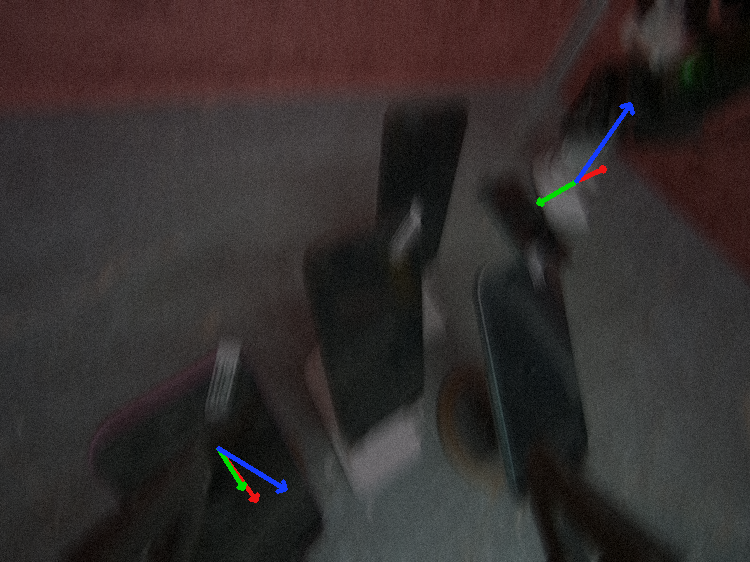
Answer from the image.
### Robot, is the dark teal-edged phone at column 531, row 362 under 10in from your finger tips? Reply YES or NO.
YES

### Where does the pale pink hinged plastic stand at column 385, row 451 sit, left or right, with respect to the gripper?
Right

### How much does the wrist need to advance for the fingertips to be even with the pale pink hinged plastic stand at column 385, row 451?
4.5in

